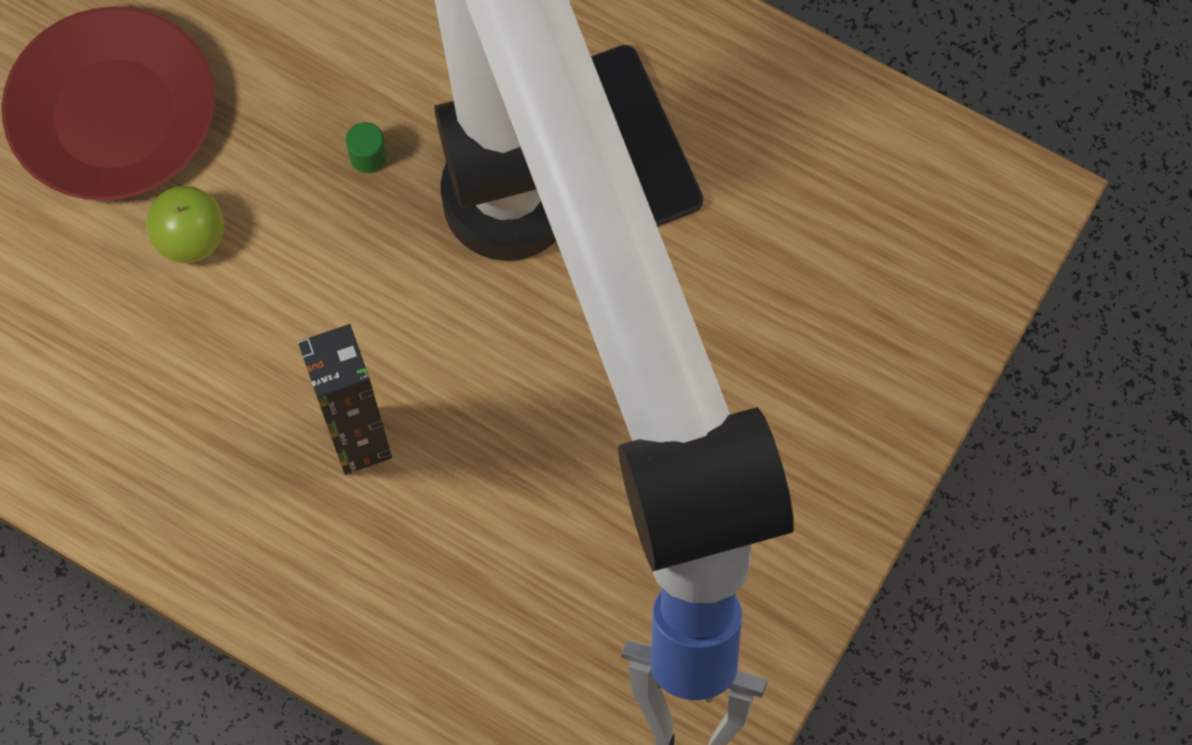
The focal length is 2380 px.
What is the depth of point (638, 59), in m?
1.91
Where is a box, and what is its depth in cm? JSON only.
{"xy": [345, 398], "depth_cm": 165.3}
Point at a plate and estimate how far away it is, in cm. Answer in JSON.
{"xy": [108, 103], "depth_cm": 190.6}
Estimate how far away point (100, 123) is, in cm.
190.1
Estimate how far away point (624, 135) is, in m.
1.89
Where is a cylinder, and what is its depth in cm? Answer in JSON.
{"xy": [366, 147], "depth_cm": 186.1}
